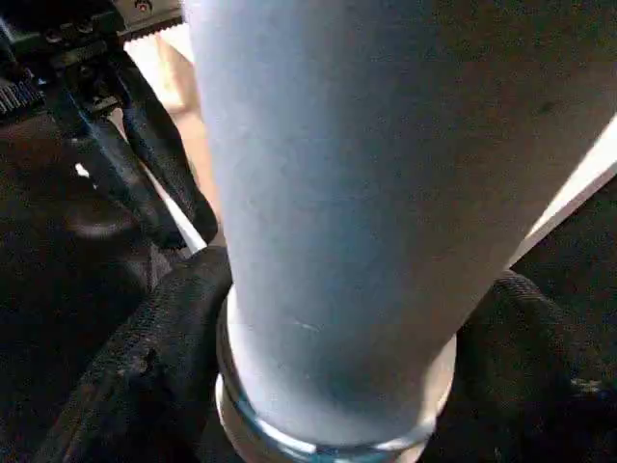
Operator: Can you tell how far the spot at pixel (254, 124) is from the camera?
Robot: 45 mm
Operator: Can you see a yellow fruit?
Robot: no
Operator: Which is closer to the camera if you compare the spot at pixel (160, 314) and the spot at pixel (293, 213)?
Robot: the spot at pixel (293, 213)
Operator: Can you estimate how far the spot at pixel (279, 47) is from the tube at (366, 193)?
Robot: 19 mm
